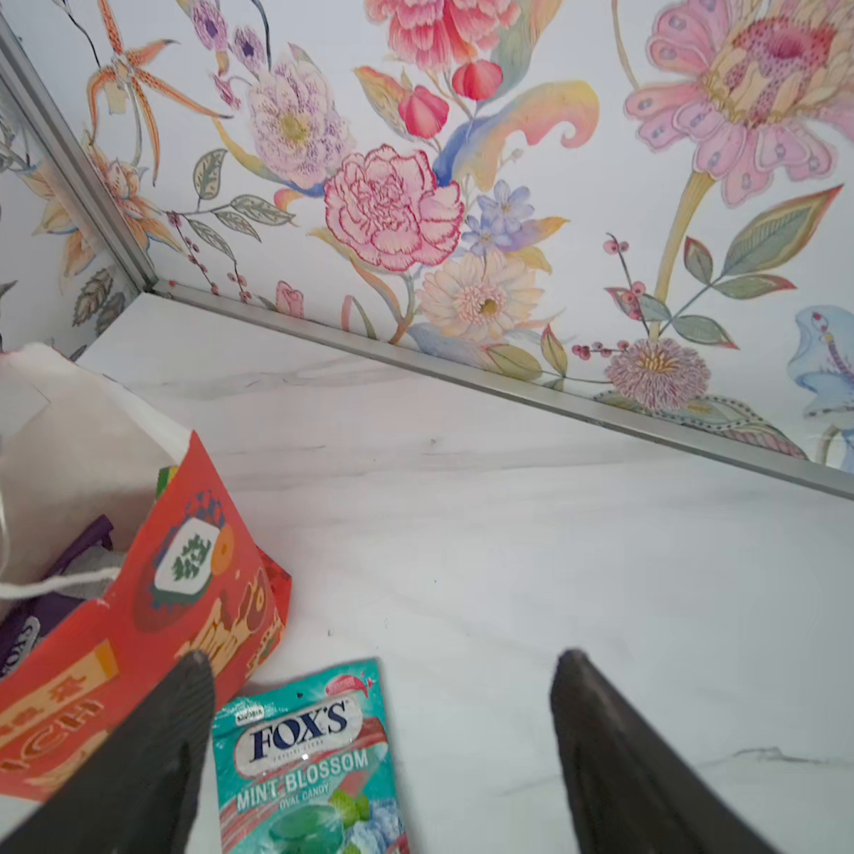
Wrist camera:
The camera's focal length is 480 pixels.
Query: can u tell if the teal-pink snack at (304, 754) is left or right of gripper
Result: left
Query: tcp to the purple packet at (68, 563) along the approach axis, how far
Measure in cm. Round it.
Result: 22
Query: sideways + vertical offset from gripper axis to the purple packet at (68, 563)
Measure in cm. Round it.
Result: 25 to the left and 18 down
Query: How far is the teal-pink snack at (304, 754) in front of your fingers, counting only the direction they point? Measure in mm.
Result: 147
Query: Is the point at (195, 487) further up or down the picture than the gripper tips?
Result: up
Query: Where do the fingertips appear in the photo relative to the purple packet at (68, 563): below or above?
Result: below
